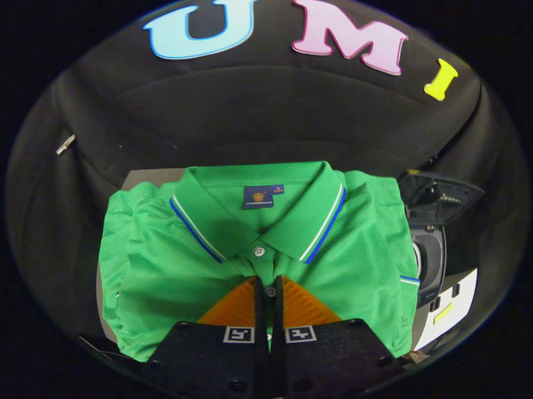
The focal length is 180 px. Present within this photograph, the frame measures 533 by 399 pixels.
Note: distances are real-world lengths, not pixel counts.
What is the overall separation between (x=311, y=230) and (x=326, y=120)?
56.3cm

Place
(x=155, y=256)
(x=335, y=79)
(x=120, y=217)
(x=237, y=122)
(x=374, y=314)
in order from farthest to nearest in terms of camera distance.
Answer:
(x=237, y=122)
(x=335, y=79)
(x=120, y=217)
(x=155, y=256)
(x=374, y=314)

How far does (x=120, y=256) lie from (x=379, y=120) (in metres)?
0.818

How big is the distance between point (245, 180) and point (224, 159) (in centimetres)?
58.1

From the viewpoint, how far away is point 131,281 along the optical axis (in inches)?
4.76

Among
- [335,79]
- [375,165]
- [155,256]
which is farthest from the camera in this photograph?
[375,165]

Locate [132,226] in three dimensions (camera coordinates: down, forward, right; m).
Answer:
(0.033, 0.158, -0.147)

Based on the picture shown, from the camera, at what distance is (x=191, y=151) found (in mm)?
664

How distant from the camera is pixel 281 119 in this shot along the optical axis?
22.03 inches

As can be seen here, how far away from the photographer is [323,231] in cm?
15.1

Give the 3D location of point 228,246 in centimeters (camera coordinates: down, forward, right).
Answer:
(4.6, 14.9, -3.3)

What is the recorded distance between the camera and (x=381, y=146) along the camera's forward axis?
0.654 m

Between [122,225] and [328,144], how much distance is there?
2.324 feet

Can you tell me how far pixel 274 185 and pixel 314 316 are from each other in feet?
0.466

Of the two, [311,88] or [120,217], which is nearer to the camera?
[120,217]

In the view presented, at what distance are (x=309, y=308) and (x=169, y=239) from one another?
13.9 centimetres

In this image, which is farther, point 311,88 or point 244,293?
point 311,88

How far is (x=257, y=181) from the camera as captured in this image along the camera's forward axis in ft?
0.611

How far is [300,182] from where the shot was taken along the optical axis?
0.610 feet

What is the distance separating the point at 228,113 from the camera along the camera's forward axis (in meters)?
0.525

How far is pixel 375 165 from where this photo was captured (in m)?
0.768

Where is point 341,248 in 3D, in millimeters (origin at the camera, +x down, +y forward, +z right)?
(48, 142, 64)

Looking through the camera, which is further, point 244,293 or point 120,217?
point 120,217
